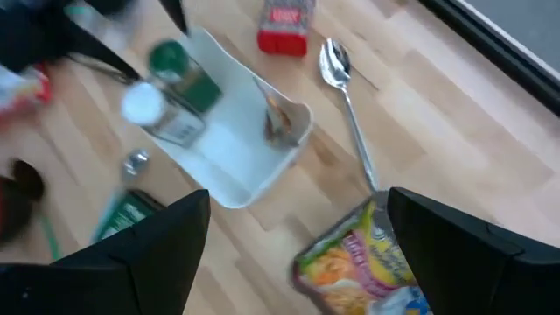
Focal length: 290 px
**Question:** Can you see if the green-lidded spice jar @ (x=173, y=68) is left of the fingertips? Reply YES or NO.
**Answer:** YES

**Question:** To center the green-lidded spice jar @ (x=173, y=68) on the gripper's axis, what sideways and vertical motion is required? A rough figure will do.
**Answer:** Left: 12 cm, then up: 4 cm.

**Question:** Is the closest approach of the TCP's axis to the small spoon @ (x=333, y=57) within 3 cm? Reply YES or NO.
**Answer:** NO

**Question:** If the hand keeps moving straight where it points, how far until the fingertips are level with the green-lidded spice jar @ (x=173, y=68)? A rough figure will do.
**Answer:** 22 cm.

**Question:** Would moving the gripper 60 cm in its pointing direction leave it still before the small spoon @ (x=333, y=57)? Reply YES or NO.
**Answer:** NO

